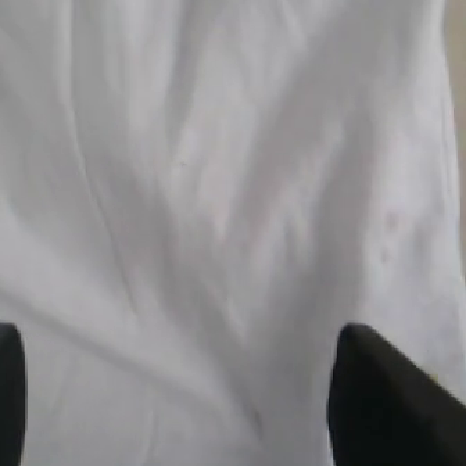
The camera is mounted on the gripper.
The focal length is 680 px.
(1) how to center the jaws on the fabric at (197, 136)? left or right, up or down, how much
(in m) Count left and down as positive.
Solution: -0.007, -0.011
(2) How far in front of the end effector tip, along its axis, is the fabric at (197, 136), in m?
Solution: 0.113
